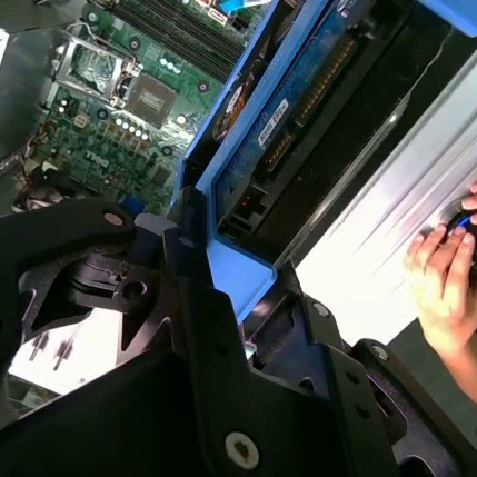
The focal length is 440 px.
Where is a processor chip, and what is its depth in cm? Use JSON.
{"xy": [151, 100], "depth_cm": 43.8}
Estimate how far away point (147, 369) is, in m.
0.081
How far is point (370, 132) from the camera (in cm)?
11.8
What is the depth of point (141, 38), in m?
0.410
